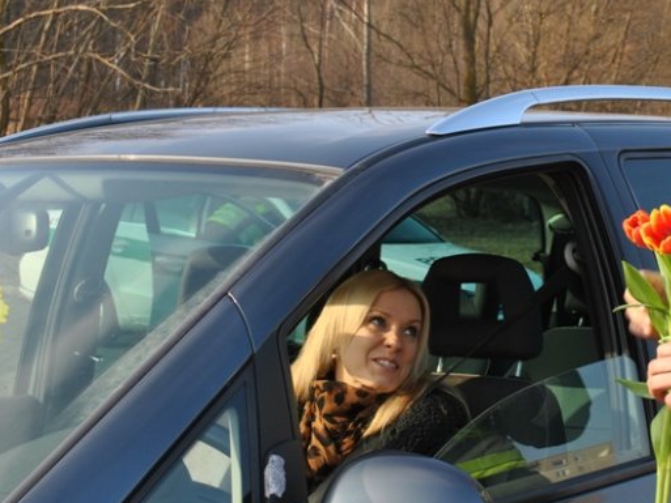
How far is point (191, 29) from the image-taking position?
546 inches

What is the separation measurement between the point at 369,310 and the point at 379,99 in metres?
19.3

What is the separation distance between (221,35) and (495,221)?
9.02m

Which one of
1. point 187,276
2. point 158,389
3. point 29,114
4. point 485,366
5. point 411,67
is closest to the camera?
point 158,389

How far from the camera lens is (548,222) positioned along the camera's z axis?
3.54m

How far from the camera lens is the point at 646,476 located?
7.95 feet

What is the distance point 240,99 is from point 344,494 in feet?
46.1

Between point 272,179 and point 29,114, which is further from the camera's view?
point 29,114

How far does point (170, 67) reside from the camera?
13879 millimetres

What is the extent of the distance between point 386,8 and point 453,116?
19519 millimetres

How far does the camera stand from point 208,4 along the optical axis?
1423cm

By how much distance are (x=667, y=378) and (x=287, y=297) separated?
61 cm

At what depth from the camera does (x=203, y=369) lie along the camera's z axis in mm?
1770

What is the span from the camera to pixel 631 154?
2.76 m

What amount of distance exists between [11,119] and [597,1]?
38.0 feet

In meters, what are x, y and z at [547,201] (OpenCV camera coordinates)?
(0.57, -0.13, 3.33)

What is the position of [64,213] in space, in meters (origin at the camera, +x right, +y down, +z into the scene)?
(-0.55, -0.08, 2.59)

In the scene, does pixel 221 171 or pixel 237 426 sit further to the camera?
pixel 221 171

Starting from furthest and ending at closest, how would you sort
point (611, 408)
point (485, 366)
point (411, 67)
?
1. point (411, 67)
2. point (485, 366)
3. point (611, 408)

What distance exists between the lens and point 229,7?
14856mm

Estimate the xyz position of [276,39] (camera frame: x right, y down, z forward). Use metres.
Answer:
(-0.84, -3.03, 17.77)

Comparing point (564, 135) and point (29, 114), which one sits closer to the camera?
point (564, 135)

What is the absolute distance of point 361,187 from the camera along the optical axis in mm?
2108
